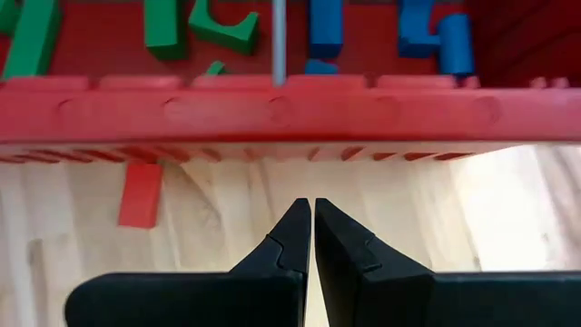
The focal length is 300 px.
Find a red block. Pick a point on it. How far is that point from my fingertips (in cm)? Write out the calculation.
Where the fingertips would meet: pixel (317, 213), depth ≈ 10.9 cm
Red block: pixel (138, 213), depth ≈ 27.4 cm
Forward = object depth - fingertip depth = 27.4 - 10.9 = 16.5 cm
Right of the fingertips ≈ -15.2 cm
Down from the fingertips ≈ 2.8 cm
Total distance = √(forward² + right² + down²) = √(16.5² + (-15.2)² + 2.8²) = 22.6 cm
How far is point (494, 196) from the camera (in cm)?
29.2
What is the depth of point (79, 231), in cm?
28.2
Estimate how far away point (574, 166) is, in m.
0.297
